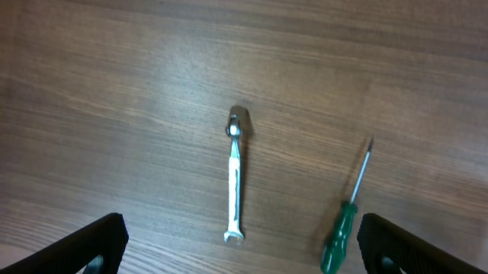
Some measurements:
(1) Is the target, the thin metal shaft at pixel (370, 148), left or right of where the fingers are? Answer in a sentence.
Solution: In this image, the thin metal shaft at pixel (370, 148) sits on the gripper's right.
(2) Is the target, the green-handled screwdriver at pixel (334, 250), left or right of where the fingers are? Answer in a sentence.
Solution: In this image, the green-handled screwdriver at pixel (334, 250) sits on the gripper's right.
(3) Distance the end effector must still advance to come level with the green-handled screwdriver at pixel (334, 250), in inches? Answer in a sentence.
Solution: Along the gripper's pointing direction, the green-handled screwdriver at pixel (334, 250) lies ahead of the fingertips by 3.6 inches.
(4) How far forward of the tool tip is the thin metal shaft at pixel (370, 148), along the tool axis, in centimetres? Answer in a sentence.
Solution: The approach-axis offset between the TCP and the thin metal shaft at pixel (370, 148) is 13.9 centimetres.
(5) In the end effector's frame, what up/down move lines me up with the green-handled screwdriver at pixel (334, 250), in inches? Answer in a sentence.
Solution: The up/down move of the end effector in its own frame that lines it up with the green-handled screwdriver at pixel (334, 250) is 4.9 inches down.
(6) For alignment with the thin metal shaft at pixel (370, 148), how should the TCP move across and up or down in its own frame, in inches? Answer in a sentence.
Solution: To center the thin metal shaft at pixel (370, 148) on the tool axis, the gripper moves 4.8 inches right and 1.6 inches down.
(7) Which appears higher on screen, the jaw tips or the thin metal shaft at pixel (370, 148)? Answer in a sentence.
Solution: In the 2D image, the thin metal shaft at pixel (370, 148) appears higher than the jaw tips.
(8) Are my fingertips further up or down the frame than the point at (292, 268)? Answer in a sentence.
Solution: In the frame, the fingertips appear further up.
